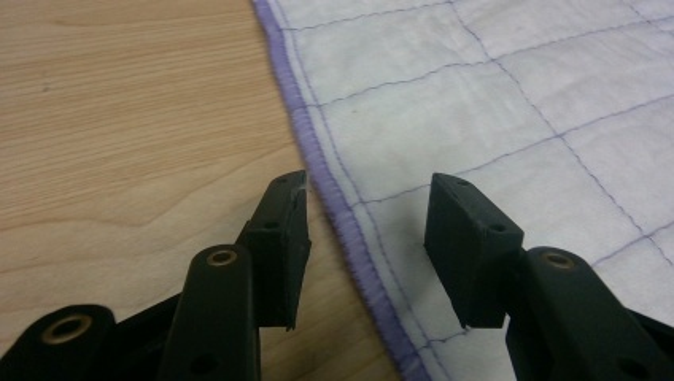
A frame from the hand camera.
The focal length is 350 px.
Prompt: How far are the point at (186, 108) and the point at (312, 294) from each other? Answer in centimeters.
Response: 8.5 cm

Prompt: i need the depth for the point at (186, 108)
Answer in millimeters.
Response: 132 mm

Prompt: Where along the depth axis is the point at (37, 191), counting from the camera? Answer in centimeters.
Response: 11.1 cm

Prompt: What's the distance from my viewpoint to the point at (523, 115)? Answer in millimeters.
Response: 142 mm

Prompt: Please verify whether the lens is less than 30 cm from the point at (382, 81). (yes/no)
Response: yes

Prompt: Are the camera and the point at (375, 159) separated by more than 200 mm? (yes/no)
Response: no

